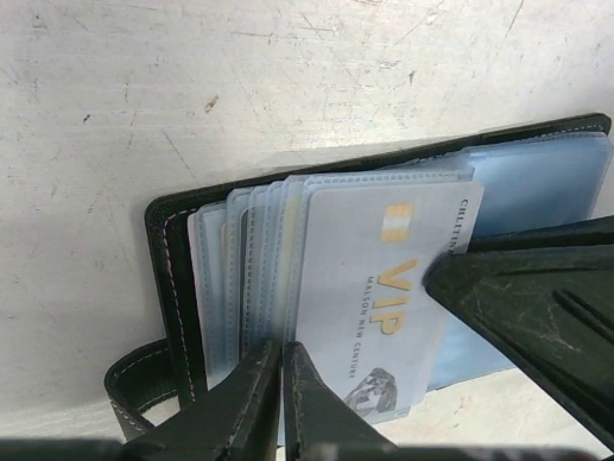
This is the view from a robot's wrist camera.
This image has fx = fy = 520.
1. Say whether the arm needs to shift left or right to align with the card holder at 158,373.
left
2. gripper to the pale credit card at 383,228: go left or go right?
right
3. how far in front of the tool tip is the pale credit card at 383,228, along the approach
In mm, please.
approximately 21 mm
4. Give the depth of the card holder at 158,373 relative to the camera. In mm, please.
approximately 142 mm
